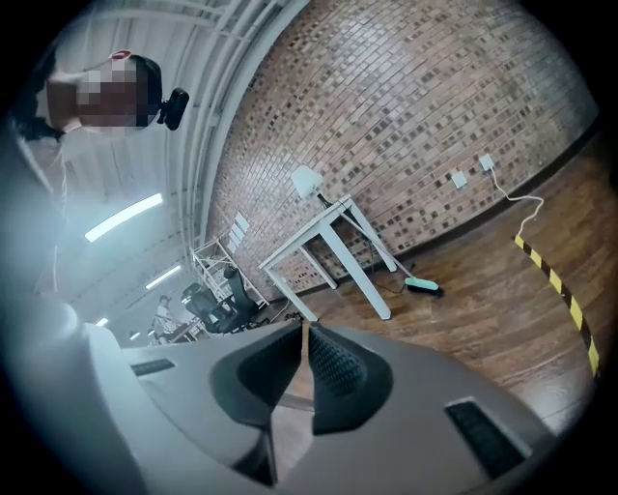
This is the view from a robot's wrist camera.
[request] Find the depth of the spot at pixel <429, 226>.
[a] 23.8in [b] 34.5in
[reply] [b]
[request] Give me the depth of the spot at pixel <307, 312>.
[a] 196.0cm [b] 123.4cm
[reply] [b]
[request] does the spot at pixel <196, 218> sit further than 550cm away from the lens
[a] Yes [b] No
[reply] [b]
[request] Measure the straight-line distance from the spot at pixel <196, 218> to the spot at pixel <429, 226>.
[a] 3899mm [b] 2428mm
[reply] [a]
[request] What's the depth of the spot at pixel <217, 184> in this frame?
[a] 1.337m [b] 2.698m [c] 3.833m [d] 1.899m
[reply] [d]
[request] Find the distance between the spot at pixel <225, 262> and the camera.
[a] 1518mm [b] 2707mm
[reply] [b]
